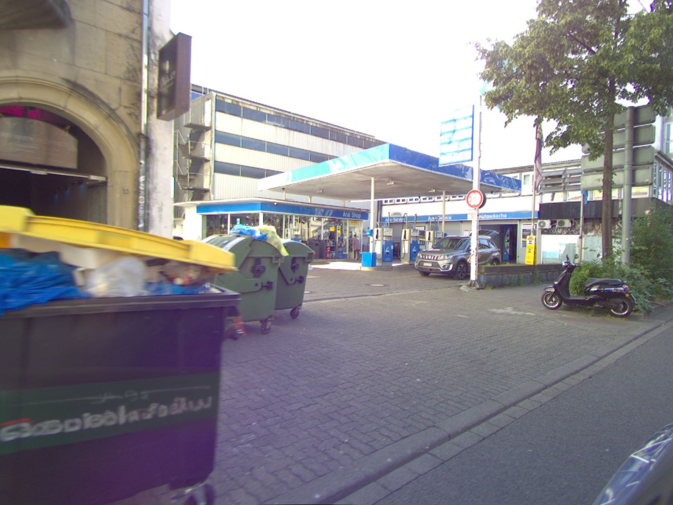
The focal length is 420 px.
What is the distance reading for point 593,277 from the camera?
32.2ft

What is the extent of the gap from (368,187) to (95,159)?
16614 mm

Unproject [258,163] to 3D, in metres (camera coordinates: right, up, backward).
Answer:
(-5.91, 6.45, -31.18)

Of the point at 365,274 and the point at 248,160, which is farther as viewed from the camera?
the point at 248,160

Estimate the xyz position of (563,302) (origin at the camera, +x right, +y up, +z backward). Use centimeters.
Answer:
(531, -113, -1022)

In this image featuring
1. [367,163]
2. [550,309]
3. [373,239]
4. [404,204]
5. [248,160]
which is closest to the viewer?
[550,309]

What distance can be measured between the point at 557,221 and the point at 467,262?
61.0 feet

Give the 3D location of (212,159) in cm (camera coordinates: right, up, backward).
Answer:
(-867, 621, -2853)

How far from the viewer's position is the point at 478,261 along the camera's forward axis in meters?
16.4

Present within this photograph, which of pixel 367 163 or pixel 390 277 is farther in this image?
pixel 367 163

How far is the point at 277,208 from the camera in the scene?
23.4 meters

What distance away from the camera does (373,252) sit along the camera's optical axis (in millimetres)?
18371

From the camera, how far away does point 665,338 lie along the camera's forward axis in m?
7.53

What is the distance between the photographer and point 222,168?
29.2 m

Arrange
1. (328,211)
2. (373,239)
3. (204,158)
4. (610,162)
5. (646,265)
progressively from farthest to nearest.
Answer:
(204,158), (328,211), (373,239), (646,265), (610,162)

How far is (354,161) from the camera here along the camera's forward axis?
54.2ft

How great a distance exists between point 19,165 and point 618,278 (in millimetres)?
11489

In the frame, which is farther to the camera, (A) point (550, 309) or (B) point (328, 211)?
(B) point (328, 211)

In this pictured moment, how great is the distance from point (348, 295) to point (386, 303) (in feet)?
3.30

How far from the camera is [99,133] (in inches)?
236

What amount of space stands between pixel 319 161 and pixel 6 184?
1148 centimetres

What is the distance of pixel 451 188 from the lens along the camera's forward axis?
23058 millimetres

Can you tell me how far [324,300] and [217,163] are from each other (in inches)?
873
